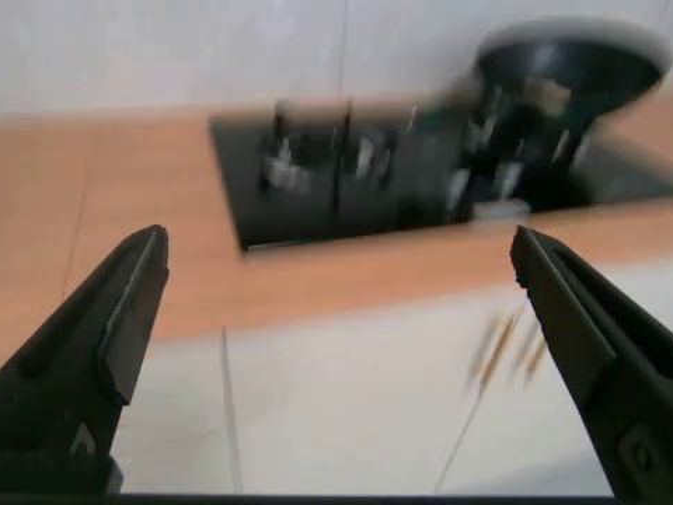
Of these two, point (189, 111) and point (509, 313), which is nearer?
point (509, 313)

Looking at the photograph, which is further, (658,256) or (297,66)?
(297,66)

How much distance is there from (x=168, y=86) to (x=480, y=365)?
0.727 m

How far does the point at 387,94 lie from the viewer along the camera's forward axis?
3.287ft

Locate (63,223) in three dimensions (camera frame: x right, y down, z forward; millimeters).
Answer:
(-341, -36, 547)

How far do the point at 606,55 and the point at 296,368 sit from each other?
729 millimetres

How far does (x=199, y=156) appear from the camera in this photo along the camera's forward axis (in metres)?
0.712

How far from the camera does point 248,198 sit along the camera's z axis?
615mm

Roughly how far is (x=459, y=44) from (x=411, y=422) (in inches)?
30.21

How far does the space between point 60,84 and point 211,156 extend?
0.329m

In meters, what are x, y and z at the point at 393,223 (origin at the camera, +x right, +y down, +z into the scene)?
(0.072, -0.037, 0.598)

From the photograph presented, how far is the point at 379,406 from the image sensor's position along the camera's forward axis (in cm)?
66.3

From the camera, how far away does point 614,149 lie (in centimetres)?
81.4

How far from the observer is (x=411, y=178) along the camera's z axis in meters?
0.696

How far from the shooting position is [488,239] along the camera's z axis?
58.9 cm

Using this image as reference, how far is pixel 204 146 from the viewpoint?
2.433 feet

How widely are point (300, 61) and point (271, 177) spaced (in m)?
0.352

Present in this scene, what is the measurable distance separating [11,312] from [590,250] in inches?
25.35

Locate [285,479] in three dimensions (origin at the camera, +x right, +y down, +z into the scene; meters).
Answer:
(-0.083, 0.363, 0.722)

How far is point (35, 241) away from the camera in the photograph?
51.6cm

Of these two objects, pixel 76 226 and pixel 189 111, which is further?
pixel 189 111
